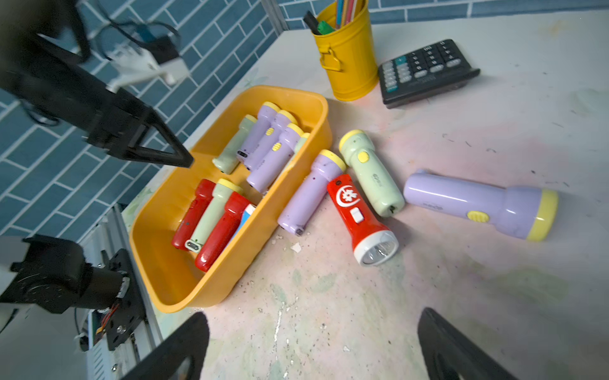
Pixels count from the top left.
> To check whether a tray fits between them, you run a ruler from the red flashlight at (204, 190) toward the gripped pale green flashlight at (356, 147). Which way in the picture does it point, right or left?
right
> Is a small leftward camera yaw a good way to centre the red flashlight at (204, 190)?
yes
> If this image were rotated 180 degrees, which side of the gripped pale green flashlight at (356, 147) would the gripper be on, right or left?
right
